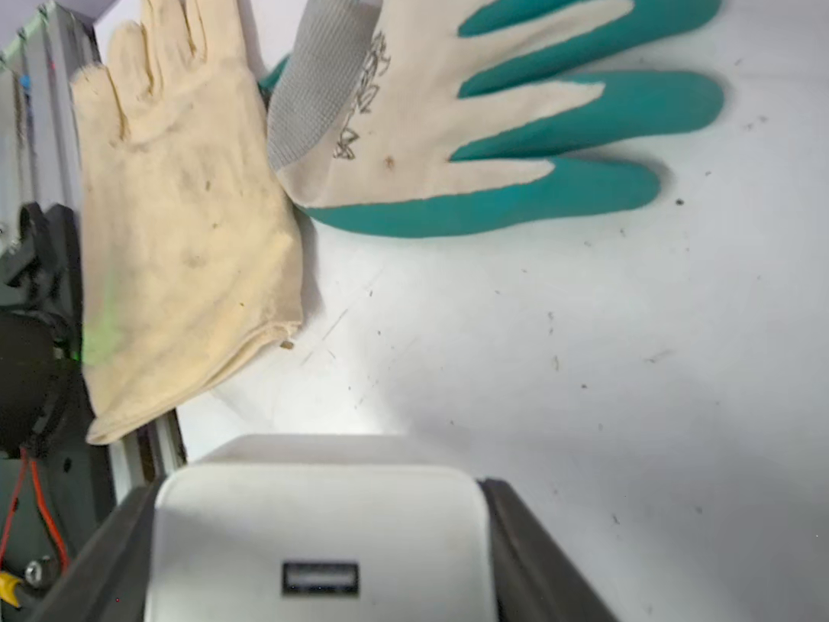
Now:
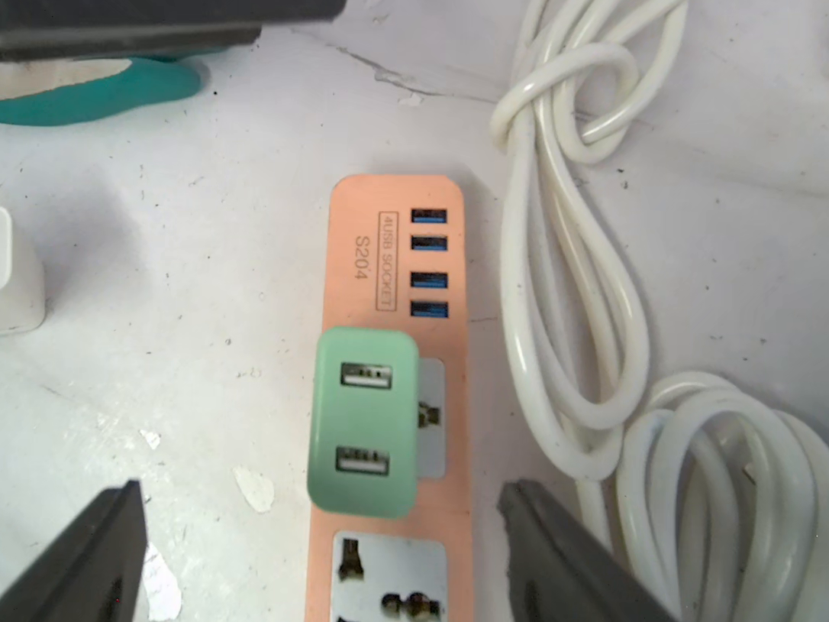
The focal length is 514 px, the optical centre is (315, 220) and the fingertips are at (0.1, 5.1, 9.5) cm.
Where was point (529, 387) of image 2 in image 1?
out of view
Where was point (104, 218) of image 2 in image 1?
[492, 387]
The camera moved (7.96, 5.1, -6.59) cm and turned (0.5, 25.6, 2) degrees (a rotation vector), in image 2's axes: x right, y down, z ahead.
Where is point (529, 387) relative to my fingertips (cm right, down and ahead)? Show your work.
In image 1: out of view, so can't triangulate
Depth: about 14.5 cm
Right of the camera: about 6.1 cm
Down from the camera: about 4.4 cm
From the fingertips = (right, down, depth) - fingertips = (6.1, 4.4, 14.5) - (0.1, 5.1, 9.5) = (6.0, -0.7, 5.0) cm
Is that point where the fingertips would close? no
